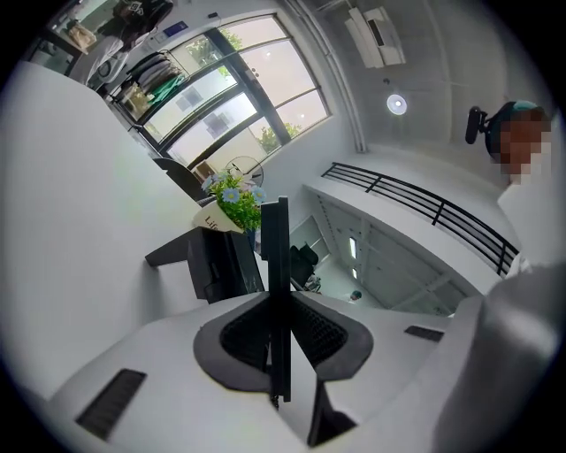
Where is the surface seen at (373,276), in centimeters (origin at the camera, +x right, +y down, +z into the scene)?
(335.8, 176.5, 402.6)

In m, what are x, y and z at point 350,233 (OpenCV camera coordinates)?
(2.172, 0.187, 3.785)

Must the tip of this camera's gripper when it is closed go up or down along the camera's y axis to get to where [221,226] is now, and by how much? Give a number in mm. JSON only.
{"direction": "up", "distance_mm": 56}

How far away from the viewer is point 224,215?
0.29 metres

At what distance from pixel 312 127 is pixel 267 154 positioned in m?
1.46

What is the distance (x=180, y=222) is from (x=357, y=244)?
4.45 metres

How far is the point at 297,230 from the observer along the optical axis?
4.54m

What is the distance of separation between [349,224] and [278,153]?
2.69 meters

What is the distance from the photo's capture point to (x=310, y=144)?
3235 millimetres

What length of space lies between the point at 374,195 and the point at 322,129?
91.26 inches

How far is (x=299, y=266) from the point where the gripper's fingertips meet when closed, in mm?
1375

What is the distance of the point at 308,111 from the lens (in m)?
3.00

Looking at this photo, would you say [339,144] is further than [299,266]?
Yes

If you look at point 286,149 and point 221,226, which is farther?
point 286,149

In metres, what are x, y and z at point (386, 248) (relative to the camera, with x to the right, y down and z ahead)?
(2.486, 0.490, 2.585)

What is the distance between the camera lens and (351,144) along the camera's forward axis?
3756 millimetres

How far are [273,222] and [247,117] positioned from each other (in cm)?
358.7

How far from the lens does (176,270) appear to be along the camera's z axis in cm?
16.2

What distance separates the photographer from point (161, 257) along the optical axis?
0.11 metres

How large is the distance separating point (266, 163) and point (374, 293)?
6.30 metres

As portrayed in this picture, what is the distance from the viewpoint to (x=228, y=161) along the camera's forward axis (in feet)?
9.36

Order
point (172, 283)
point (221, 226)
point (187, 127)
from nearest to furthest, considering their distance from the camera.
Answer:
point (172, 283), point (221, 226), point (187, 127)

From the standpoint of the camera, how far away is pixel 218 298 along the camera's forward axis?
10.6cm

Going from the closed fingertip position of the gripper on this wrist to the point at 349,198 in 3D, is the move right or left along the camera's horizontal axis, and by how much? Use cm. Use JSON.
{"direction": "right", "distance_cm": 147.6}

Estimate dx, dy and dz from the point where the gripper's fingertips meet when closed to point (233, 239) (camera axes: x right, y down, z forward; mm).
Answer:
(-61, -39, 40)

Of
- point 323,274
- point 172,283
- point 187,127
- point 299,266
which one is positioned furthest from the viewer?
point 323,274

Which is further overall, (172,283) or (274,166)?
(274,166)
